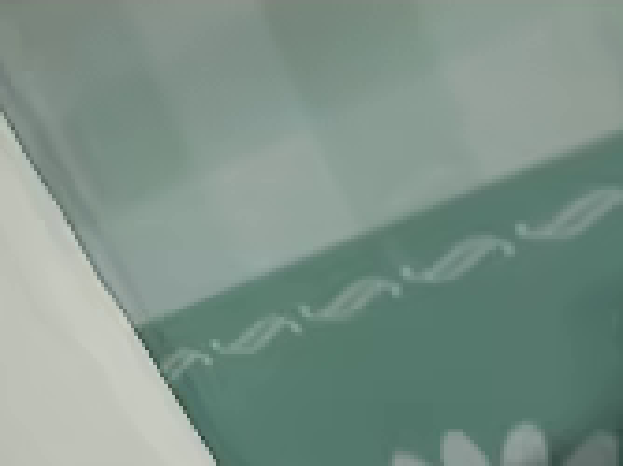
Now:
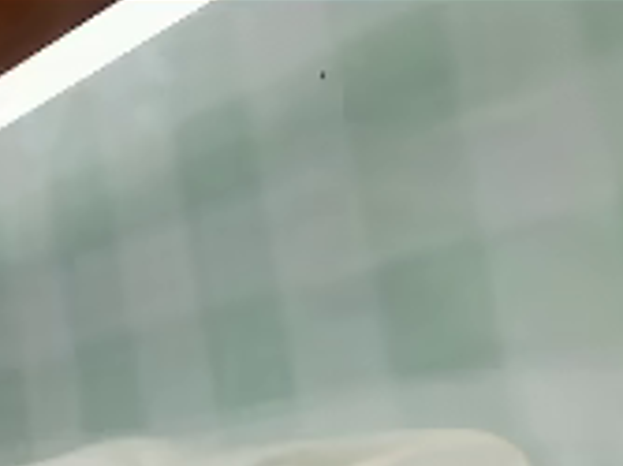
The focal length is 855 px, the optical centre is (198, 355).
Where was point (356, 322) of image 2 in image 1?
out of view
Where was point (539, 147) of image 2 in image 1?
out of view
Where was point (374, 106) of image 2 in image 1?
out of view
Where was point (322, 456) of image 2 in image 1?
out of view
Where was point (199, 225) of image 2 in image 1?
out of view
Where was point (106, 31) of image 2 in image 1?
out of view
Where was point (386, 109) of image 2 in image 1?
out of view
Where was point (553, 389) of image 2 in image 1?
out of view
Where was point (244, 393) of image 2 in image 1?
out of view
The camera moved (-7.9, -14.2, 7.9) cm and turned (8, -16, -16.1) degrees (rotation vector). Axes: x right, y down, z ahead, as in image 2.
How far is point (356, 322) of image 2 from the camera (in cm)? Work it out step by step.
In image 1: out of view, so can't triangulate
Depth by eye ~ 30.5 cm
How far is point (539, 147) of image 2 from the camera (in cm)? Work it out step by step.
In image 1: out of view, so can't triangulate
Depth by eye ~ 26.3 cm
